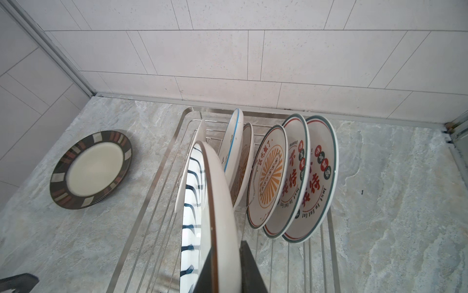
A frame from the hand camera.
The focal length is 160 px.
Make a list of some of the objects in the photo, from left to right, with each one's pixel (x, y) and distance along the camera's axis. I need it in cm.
1. brown rimmed plate: [93, 167], 47.1 cm
2. metal dish rack: [149, 261], 34.8 cm

